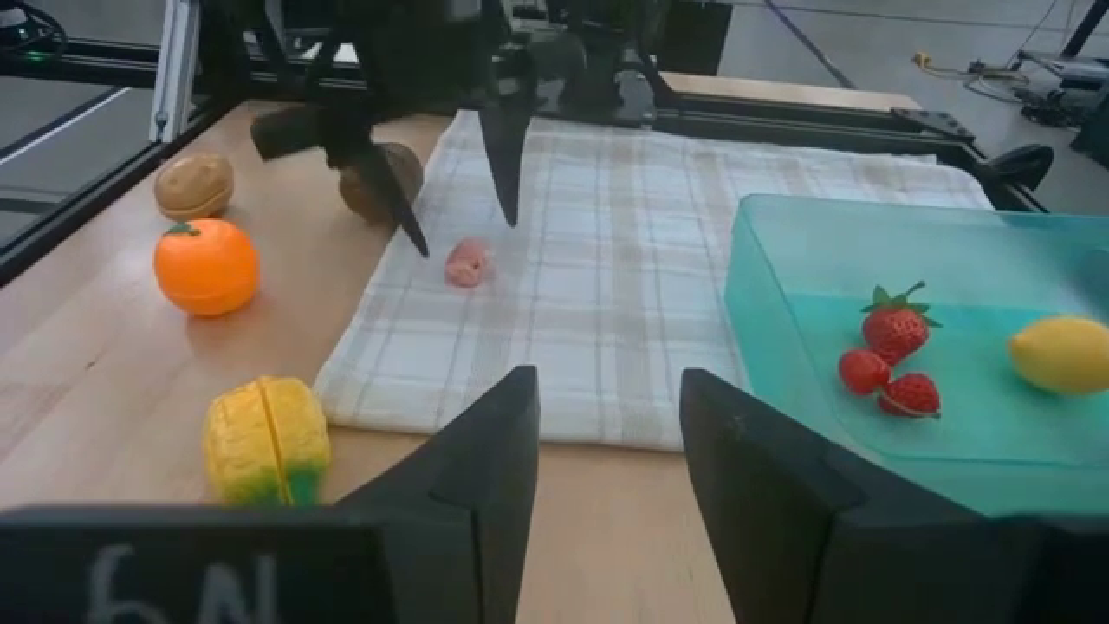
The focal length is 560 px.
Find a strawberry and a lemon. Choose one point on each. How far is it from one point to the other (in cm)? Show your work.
Strawberry: pixel (894, 326), depth ≈ 31.7 cm
Lemon: pixel (1061, 347), depth ≈ 30.0 cm
Difference in the image plane ≈ 8.1 cm
Depth difference = 31.7 − 30.0 = 1.7 cm
Straight-line distance = √(difference in the image plane² + depth difference²) = √(8.1² + 1.7²) = 8.3 cm
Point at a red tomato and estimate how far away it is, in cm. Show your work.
Position in the image: (863, 370)
Opposite edges: (852, 351), (876, 391)
Span in pixels = √((876 − 852)² + (391 − 351)²) = 47 px
Real span ≈ 2.4 cm
Depth = focal length × real span / span in pixels = 560 × 2.4 / 47 = 28.6 cm
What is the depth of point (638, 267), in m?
0.385
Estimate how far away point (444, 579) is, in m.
0.050
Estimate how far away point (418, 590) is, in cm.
4.3
